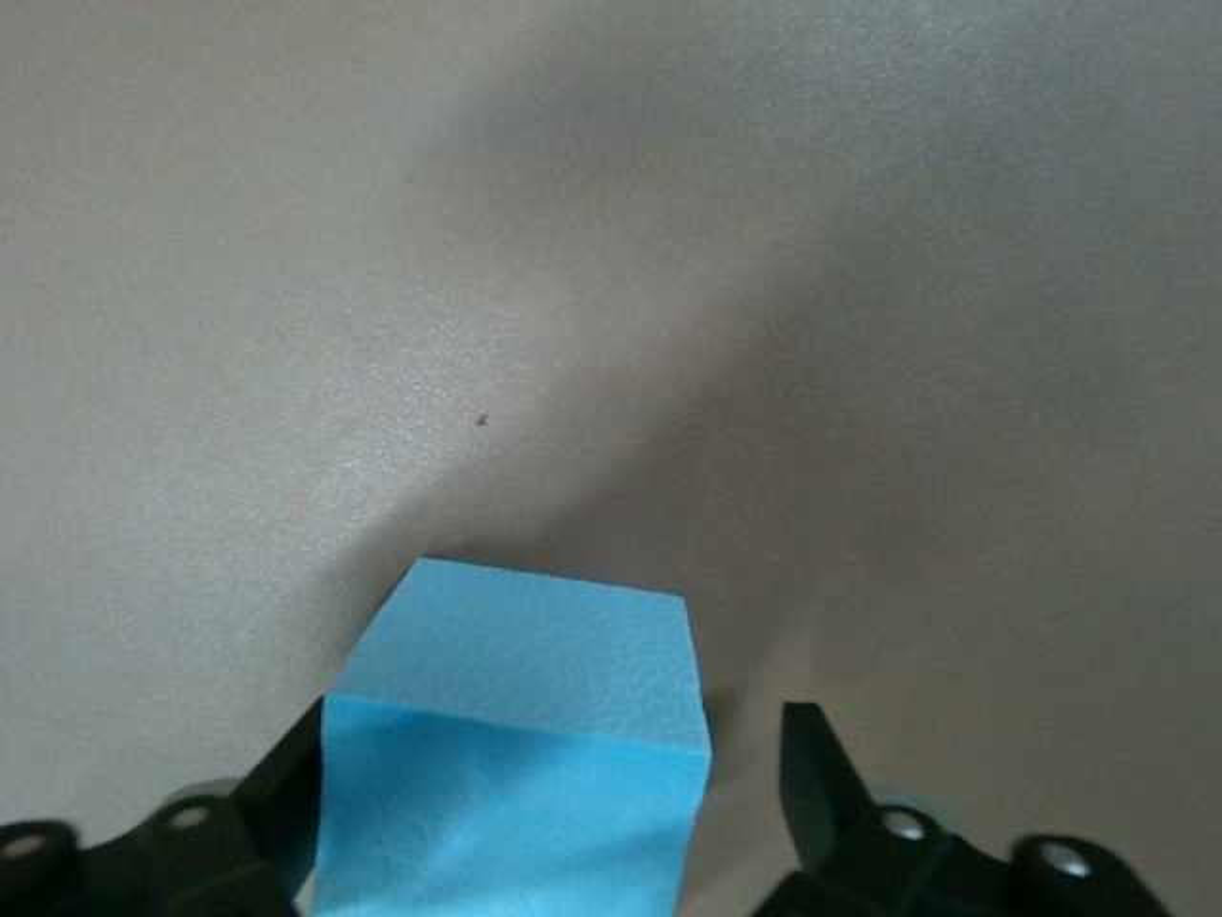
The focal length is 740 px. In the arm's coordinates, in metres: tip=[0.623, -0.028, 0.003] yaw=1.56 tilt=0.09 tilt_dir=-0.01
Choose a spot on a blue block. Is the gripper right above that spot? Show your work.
Blue block: pixel (516, 755)
Where the gripper would land: (571, 737)
Gap right in the picture: about -0.004 m
Gap up in the picture: about 0.029 m (as if seen from straight overhead; perspective puts the point's pixel below the landing spot)
Picture right, in the arm's axes = (cos(yaw), sin(yaw)) = (cos(1.56), sin(1.56)) = (0.011, 1.000)
Picture up, in the arm's axes = (-sin(yaw), cos(yaw)) = (-1.000, 0.011)
Move = gap right * picture right + gap up * picture up = -0.004 * (0.011, 1.000) + 0.029 * (-1.000, 0.011) = (-0.029, -0.004) m
Goal = tip + move = (0.623, -0.028) + (-0.029, -0.004) = (0.594, -0.032) m
Length of the move = sqrt((-0.029)^2 + (-0.004)^2) = 0.029 m
Lined up (within 0.02 m)? 0.029 >= 0.02, so no
